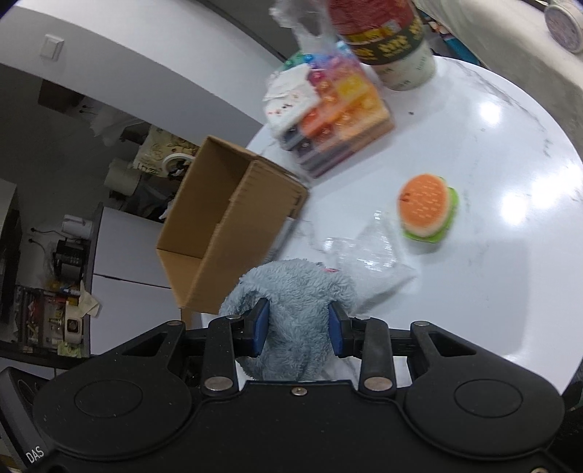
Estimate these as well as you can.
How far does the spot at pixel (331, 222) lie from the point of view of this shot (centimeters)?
31.7 cm

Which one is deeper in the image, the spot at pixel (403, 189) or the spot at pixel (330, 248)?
the spot at pixel (330, 248)

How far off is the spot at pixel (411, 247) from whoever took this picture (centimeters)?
24.7 cm

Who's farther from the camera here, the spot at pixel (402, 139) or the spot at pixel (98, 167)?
the spot at pixel (98, 167)

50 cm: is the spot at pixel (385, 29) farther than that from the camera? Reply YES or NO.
NO

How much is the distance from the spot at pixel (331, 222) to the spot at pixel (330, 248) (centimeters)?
3.1 cm

